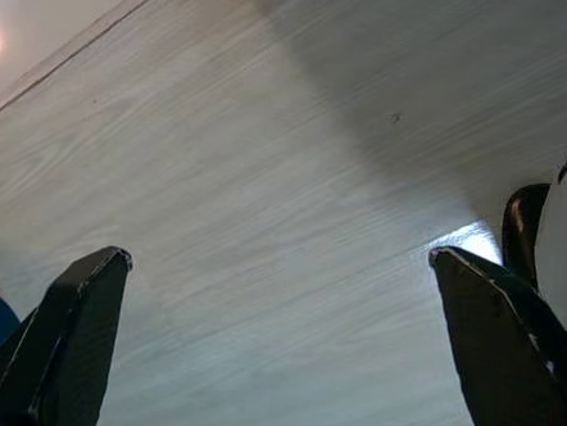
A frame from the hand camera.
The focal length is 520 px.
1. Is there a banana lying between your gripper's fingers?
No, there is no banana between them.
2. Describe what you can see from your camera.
Two dark, worn gripper fingers reach in from the lower corners over a pale surface with a wood-grain pattern. A shadow falls across the upper right, and a bright reflection shows near the right side. Parts of a dark, shiny object and a whitish one are visible at the right edge, with a bit of something blue at the left edge.
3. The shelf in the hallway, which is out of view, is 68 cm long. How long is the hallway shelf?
68 cm
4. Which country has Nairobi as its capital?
Kenya
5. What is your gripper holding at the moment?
Nothing, it's empty.
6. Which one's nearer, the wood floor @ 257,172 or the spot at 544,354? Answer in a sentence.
The nearer one is the spot at 544,354.
